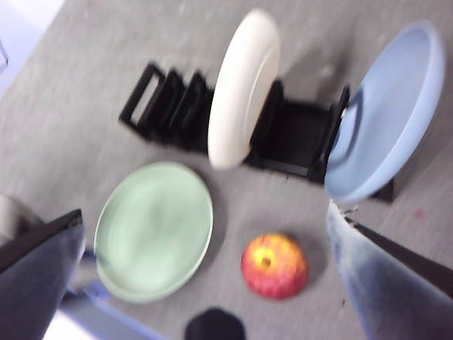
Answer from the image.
* **the apple seen at (274,260) width (cm):** 7.3
* **camera-to-apple seen at (274,260) distance (cm):** 38.5
